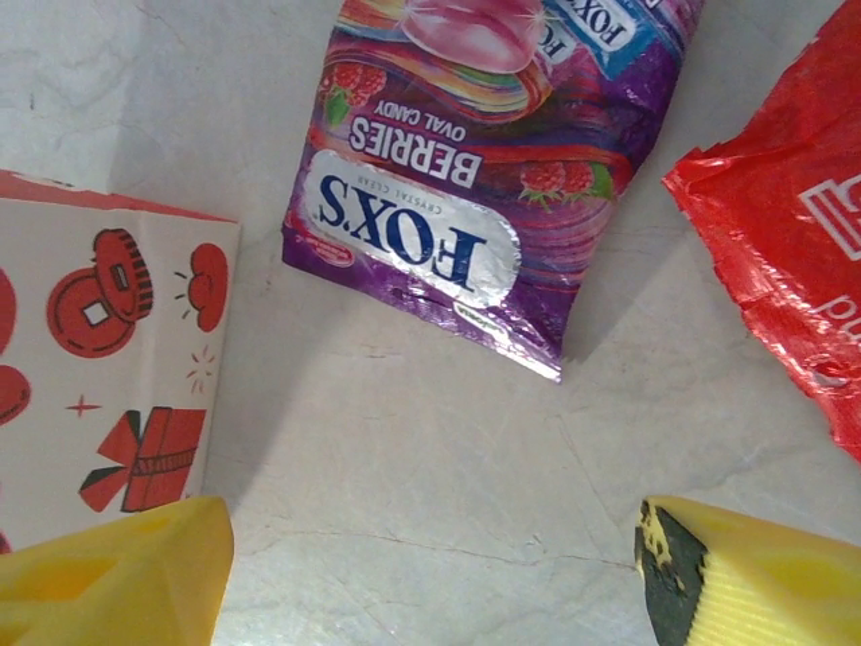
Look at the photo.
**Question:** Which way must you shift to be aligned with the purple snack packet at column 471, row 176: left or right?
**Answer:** right

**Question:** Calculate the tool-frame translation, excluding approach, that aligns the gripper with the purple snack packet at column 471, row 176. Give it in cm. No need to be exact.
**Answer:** right: 1 cm, then up: 4 cm

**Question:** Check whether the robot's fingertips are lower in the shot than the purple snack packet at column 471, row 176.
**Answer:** yes

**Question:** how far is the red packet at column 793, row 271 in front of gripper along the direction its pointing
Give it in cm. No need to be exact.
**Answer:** approximately 4 cm

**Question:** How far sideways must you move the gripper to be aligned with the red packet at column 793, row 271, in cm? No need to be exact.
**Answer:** right: 8 cm

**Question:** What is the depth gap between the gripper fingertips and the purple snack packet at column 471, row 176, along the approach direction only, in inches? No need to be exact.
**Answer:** approximately 4 in

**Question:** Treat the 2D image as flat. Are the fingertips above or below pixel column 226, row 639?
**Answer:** above

